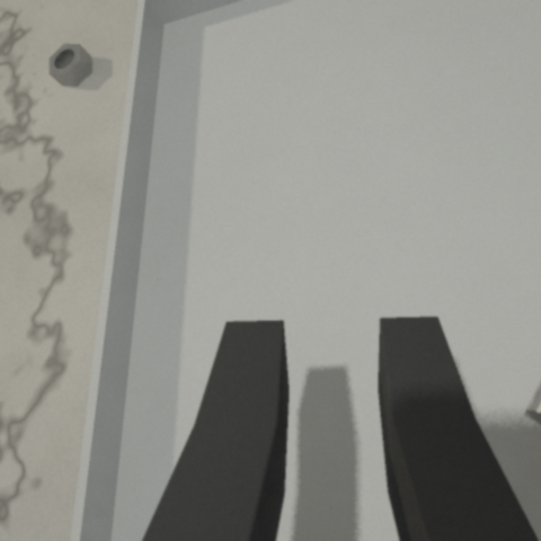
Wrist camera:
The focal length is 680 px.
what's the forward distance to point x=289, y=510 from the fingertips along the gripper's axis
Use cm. 0.9
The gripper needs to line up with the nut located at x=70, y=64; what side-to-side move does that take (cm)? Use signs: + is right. -8.7
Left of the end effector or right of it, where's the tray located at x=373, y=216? right
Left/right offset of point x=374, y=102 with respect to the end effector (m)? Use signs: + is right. 0.013
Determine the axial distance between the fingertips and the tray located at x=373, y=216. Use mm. 66
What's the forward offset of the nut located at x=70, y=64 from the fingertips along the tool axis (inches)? 5.8
